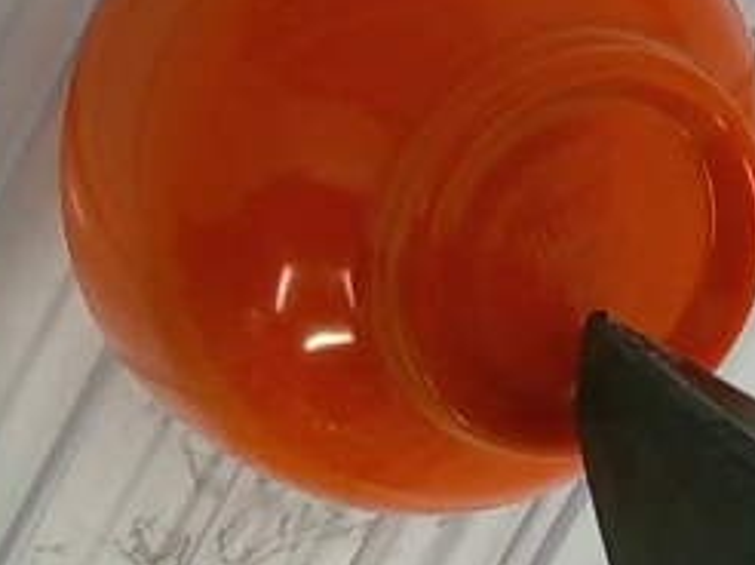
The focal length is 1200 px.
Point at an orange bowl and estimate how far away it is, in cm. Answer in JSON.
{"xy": [418, 105], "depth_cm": 14.0}
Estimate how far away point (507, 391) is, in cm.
14.5
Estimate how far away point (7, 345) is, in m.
0.214
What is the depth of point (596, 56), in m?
0.139
